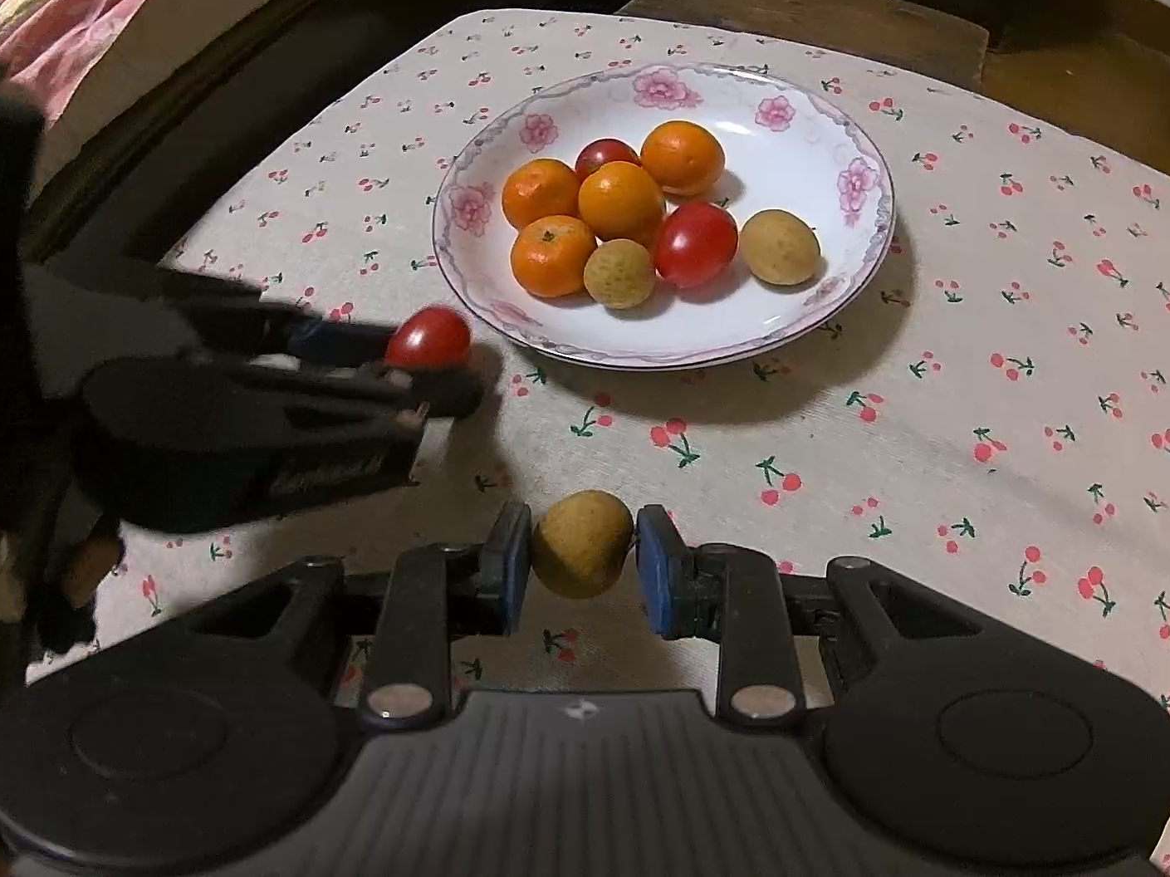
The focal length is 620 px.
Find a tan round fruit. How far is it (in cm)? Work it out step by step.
Position in the image: (581, 541)
Opposite edges: (563, 596), (597, 490)
Span in the image = sqrt((597 - 563)**2 + (596 - 490)**2) = 111 px
Physical span ~ 2.6 cm
Depth = focal length * physical span / span in the image = 620 * 2.6 / 111 = 14.5 cm
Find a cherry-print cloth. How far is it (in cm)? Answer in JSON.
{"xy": [1010, 425], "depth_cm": 18.4}
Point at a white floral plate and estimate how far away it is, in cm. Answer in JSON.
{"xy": [798, 155], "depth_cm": 25.8}
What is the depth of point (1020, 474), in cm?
17.3
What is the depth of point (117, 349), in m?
0.124
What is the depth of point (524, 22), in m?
0.414
